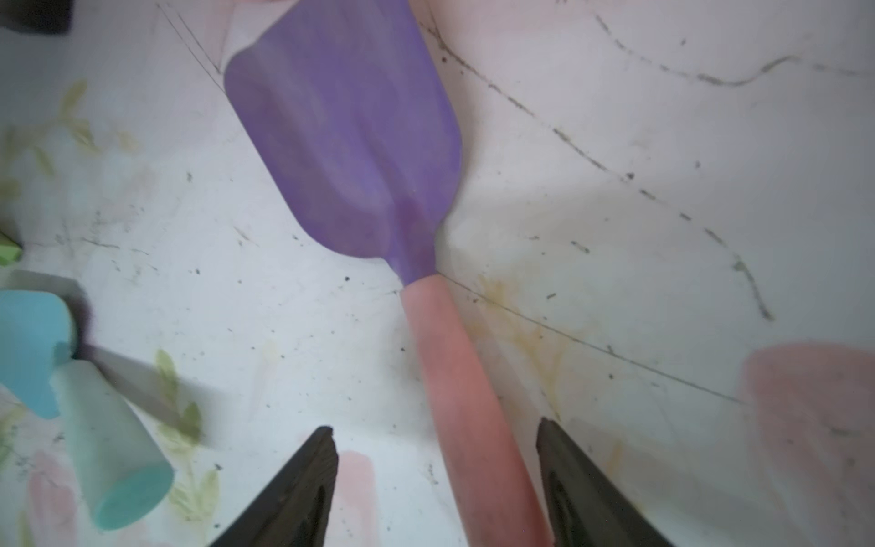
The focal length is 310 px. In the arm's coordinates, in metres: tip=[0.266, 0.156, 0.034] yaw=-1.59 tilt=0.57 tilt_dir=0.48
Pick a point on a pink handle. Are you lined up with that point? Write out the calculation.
Pink handle: at (499, 509)
Where the gripper would land: (436, 440)
Error right in the picture ≈ 0.020 m
Error up in the picture ≈ -0.012 m
Picture right, in the arm's axes = (cos(yaw), sin(yaw)) = (cos(-1.59), sin(-1.59)) = (-0.019, -1.000)
Picture up, in the arm's axes = (-sin(yaw), cos(yaw)) = (1.000, -0.019)
Move = error right × picture right + error up × picture up = 0.020 × (-0.019, -1.000) + (-0.012) × (1.000, -0.019) = (-0.012, -0.020) m
Goal = tip + move = (0.266, 0.156) + (-0.012, -0.020) = (0.254, 0.136) m
Distance to move = √((-0.012)² + (-0.020)²) = 0.023 m
Lined up (within 0.02 m)? 0.023 ≥ 0.02, so no
